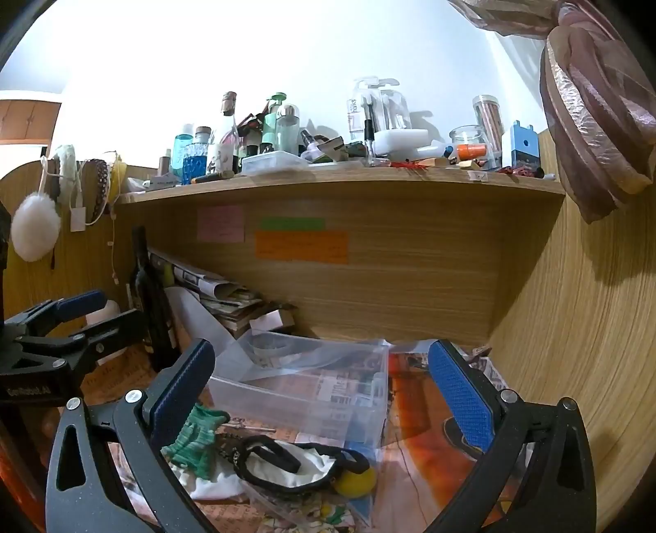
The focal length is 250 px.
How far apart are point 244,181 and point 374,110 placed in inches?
10.99

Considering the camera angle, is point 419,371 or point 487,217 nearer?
point 487,217

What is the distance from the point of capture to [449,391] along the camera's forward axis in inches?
3.28

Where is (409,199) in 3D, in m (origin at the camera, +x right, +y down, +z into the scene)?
(0.165, -0.136, 0.445)

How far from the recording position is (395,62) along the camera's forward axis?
400mm

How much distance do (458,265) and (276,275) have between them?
381 millimetres

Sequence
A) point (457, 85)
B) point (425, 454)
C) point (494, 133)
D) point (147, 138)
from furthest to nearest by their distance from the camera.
point (147, 138)
point (457, 85)
point (494, 133)
point (425, 454)

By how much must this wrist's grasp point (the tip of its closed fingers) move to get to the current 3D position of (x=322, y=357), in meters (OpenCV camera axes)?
(-0.001, 0.119, 0.315)

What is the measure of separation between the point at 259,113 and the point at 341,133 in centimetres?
17.3

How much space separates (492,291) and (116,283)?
2.576ft

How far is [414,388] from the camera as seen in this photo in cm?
39.7

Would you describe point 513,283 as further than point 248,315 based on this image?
No

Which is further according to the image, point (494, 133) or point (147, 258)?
point (147, 258)

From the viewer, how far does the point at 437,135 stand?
1.375 feet

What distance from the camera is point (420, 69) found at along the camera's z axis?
388 millimetres

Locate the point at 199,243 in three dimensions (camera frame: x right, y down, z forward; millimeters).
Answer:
(-314, -73, 593)

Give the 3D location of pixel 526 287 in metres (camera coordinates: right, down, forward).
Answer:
(0.318, 0.025, 0.299)

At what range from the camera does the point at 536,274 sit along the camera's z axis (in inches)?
10.67

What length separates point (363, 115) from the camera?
1.293ft

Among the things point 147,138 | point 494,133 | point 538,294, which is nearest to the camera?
point 538,294

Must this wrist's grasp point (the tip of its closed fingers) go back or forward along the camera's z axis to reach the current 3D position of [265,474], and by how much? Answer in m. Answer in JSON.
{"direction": "forward", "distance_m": 0.053}

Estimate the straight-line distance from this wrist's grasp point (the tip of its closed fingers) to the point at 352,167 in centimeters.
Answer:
20.2

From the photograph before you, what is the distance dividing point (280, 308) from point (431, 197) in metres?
0.361

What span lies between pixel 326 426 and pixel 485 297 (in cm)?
38.6

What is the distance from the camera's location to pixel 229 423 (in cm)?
30.1

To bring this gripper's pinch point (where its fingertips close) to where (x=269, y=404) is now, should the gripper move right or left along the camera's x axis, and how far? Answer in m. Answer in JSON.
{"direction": "left", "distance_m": 0.069}

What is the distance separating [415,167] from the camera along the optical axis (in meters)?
0.240
